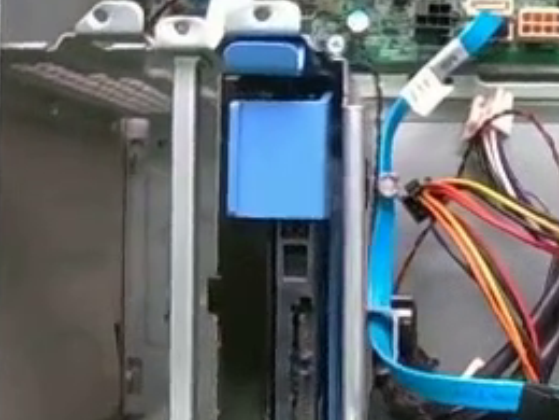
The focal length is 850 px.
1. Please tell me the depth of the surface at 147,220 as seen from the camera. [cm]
The camera is 35.7cm from the surface at 147,220.
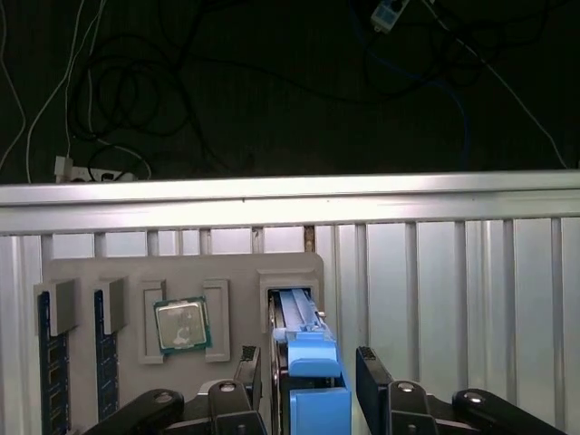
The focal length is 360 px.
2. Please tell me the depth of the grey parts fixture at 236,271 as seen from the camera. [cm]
The camera is 26.7cm from the grey parts fixture at 236,271.
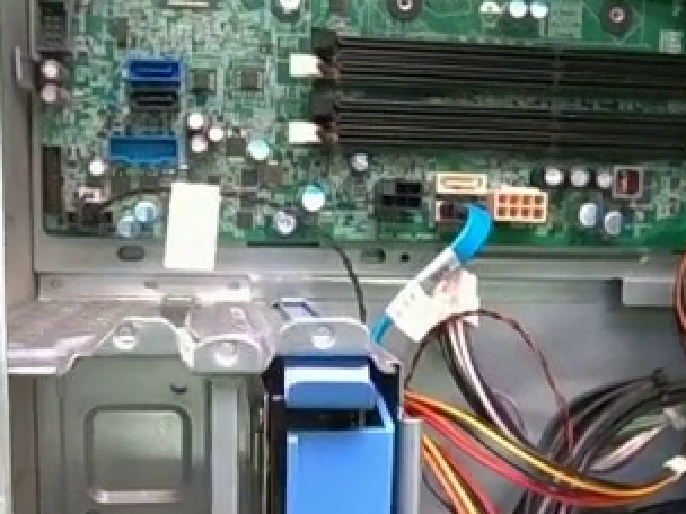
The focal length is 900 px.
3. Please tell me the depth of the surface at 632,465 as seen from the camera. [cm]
The camera is 32.8cm from the surface at 632,465.
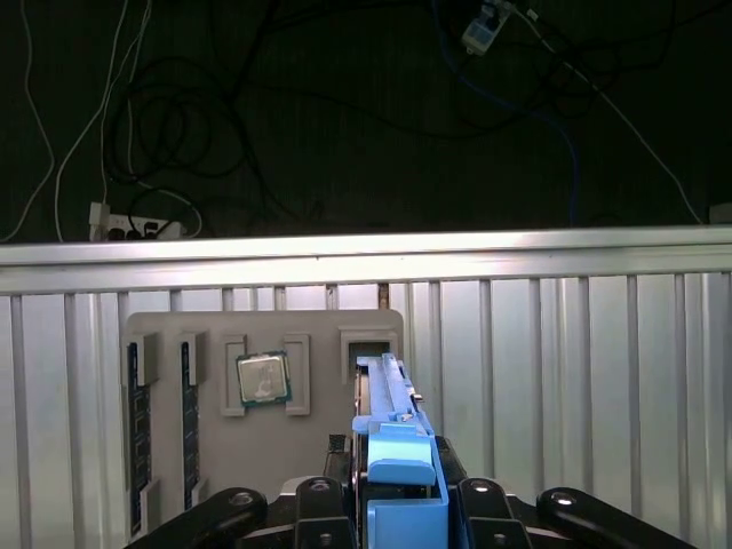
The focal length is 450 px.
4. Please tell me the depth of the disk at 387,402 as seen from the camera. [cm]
The camera is 16.9cm from the disk at 387,402.
